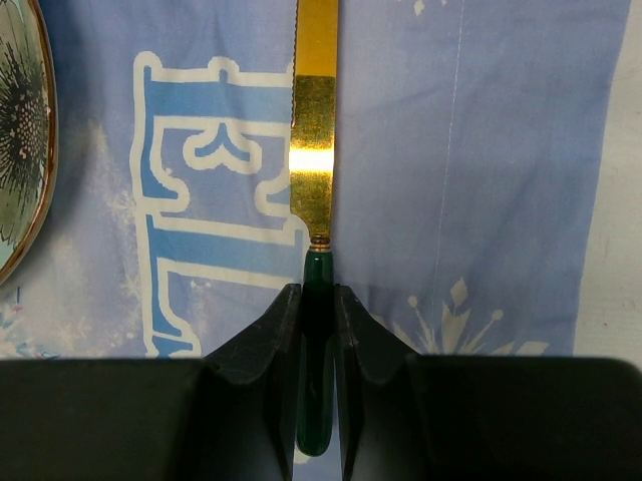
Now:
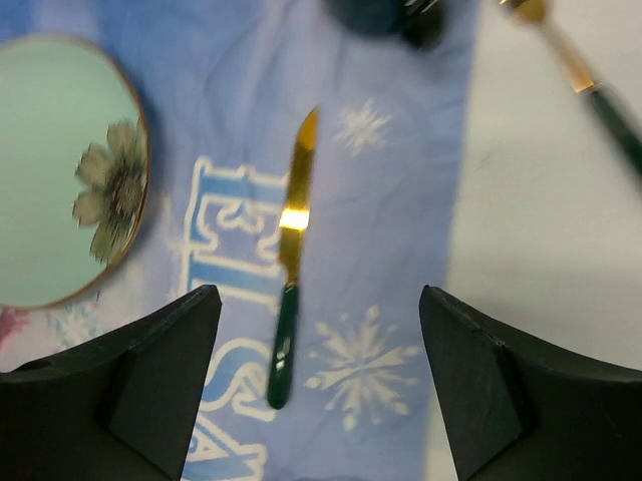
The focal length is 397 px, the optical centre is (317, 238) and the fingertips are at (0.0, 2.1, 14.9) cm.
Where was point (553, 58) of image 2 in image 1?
out of view
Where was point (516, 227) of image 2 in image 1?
out of view
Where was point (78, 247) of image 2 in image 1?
out of view
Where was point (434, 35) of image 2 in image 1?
out of view
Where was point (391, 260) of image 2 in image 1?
[492, 198]
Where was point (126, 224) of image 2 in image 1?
[36, 178]
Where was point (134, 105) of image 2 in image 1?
out of view
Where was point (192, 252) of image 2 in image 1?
[149, 214]
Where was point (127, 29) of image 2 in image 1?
out of view
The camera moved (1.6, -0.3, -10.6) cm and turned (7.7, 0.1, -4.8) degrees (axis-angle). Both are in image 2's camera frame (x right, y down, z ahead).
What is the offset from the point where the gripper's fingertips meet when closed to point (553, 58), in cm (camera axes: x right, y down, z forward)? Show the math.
In image 1: out of view, so can't triangulate
Depth by eye ≈ 23.2 cm
Right of the camera ≈ 14.0 cm
Down from the camera ≈ -10.8 cm
From the fingertips = (right, down, depth) - fingertips = (14.0, -10.8, 23.2) - (0.0, 2.1, 14.9) = (14.0, -12.9, 8.3) cm
Between the fingers? no
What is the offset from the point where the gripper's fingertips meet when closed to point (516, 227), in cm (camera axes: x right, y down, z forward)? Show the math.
In image 1: out of view, so can't triangulate
Depth by eye ≈ 23.4 cm
Right of the camera = (x - centre x) × depth / focal length = (516 - 317) × 23.4 / 397 = 11.7 cm
Down from the camera = (y - centre y) × depth / focal length = (227 - 238) × 23.4 / 397 = -0.6 cm
From the fingertips = (right, down, depth) - fingertips = (11.7, -0.6, 23.4) - (0.0, 2.1, 14.9) = (11.7, -2.7, 8.5) cm
Between the fingers? no
